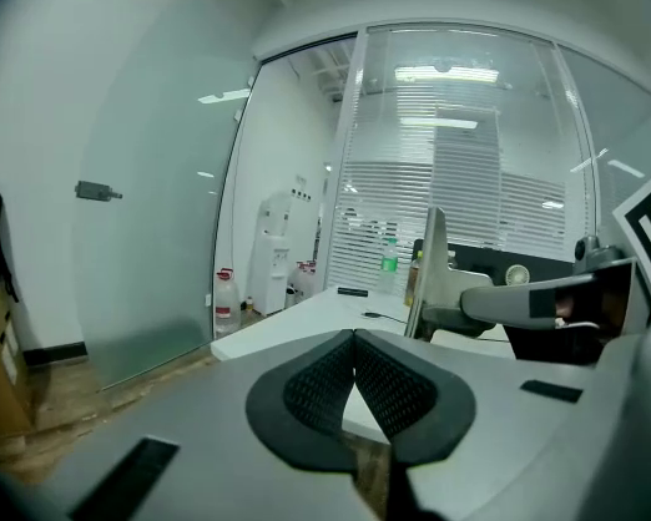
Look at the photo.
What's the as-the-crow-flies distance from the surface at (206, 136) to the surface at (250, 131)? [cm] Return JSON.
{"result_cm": 79}
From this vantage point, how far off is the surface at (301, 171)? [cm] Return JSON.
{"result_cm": 256}
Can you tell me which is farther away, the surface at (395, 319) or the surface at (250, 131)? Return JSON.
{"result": "surface at (250, 131)"}
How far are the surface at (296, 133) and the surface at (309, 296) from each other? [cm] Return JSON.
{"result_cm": 218}
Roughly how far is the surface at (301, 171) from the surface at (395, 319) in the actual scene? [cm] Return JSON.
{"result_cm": 258}
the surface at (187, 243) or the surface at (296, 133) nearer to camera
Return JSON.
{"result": "surface at (187, 243)"}
